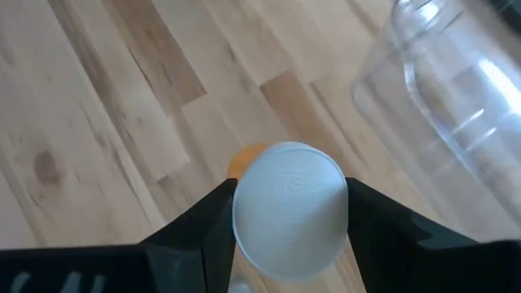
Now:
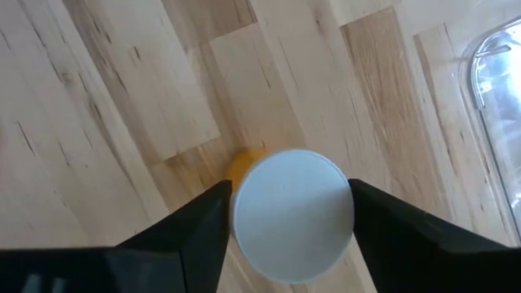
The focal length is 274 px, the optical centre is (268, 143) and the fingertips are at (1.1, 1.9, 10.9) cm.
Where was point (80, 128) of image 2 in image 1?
[108, 169]
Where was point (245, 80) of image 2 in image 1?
[204, 126]
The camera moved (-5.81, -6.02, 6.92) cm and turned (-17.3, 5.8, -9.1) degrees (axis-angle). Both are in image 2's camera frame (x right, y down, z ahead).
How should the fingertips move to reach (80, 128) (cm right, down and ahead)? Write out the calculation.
Match in image 1: (108, 169)
Lens distortion: small
With the camera's turn undone = (108, 169) rotated by (17.3, -5.8, 9.1) degrees = (67, 53)
Disparity in y = 53 - 128 = -75 px
Pixels from centre = 53 - 143 = -90 px
Depth = (focal length * move down - pixels from centre * move ahead) / disparity = (274 * (-6.02) - (-90) * 6.92) / (-75) = (-1649.48 - (-622.8)) / (-75) = -1026.68 / (-75) = 13.7 cm
Right of the camera = (x - centre x) * depth / focal length = (80 - 268) * 13.7 / 274 = -9.4 cm
Down from the camera = (y - centre y) * depth / focal length = (128 - 143) * 13.7 / 274 = -0.8 cm
Offset = (right, down, depth) - fingertips = (-9.4, -0.8, 13.7) - (1.1, 1.9, 10.9) = (-10.5, -2.7, 2.8) cm
Would closing now pinch that exact spot? no
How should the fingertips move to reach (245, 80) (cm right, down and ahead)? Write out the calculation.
Match in image 1: (204, 126)
Lens distortion: small
With the camera's turn undone = (204, 126) rotated by (17.3, -5.8, 9.1) degrees = (179, 23)
Disparity in x = 179 - 245 = -66 px
Pixels from centre = 179 - 268 = -89 px
Depth = (focal length * move right - pixels from centre * move ahead) / disparity = (274 * (-5.81) - (-89) * 6.92) / (-66) = (-1591.94 - (-615.88)) / (-66) = -976.06 / (-66) = 14.8 cm
Right of the camera = (x - centre x) * depth / focal length = (245 - 268) * 14.8 / 274 = -1.2 cm
Down from the camera = (y - centre y) * depth / focal length = (80 - 143) * 14.8 / 274 = -3.4 cm
Offset = (right, down, depth) - fingertips = (-1.2, -3.4, 14.8) - (1.1, 1.9, 10.9) = (-2.3, -5.3, 3.9) cm
Would closing now pinch that exact spot? no
